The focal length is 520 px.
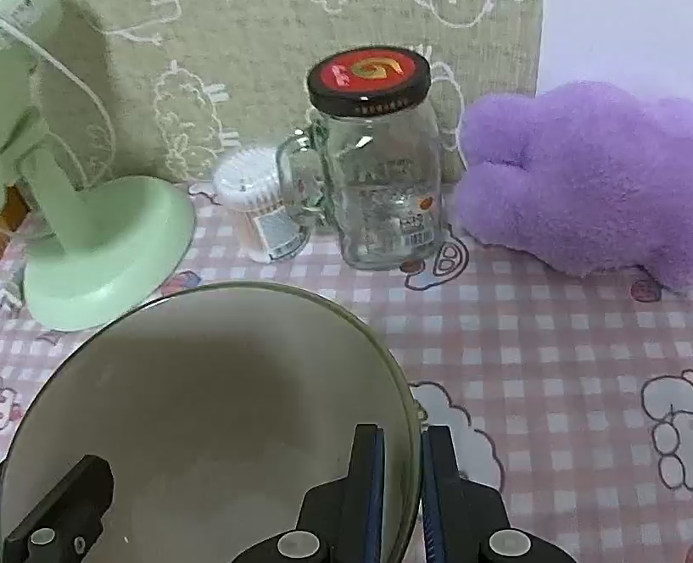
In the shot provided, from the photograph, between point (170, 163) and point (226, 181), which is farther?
point (170, 163)

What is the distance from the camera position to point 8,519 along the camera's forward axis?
0.12 meters

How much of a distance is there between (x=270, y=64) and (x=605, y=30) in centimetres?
24.8

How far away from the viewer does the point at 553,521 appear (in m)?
0.24

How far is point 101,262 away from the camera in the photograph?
0.39 m

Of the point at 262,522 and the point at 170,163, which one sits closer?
the point at 262,522

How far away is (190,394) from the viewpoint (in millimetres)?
170

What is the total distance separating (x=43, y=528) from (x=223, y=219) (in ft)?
1.14

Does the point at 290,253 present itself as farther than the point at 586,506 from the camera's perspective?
Yes

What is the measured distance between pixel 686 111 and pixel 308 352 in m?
0.31

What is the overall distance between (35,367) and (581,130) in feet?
1.42

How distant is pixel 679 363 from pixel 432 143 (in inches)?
8.25

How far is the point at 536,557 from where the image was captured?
0.07 metres

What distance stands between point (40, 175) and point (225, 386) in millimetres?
283

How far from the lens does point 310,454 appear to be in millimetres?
160

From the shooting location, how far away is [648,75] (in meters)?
0.32

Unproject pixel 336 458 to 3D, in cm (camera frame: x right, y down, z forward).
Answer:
(-0.4, 5.3, 15.1)

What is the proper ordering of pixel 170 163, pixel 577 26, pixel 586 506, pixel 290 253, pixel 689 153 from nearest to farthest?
pixel 586 506
pixel 689 153
pixel 577 26
pixel 290 253
pixel 170 163

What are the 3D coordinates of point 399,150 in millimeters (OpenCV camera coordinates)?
(30, -76, 294)

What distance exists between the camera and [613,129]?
0.29m

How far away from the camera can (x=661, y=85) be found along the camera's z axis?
0.32m

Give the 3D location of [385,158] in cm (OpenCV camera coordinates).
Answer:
(2.2, -7.1, 29.6)

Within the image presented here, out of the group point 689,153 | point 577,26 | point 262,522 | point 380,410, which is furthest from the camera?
point 577,26
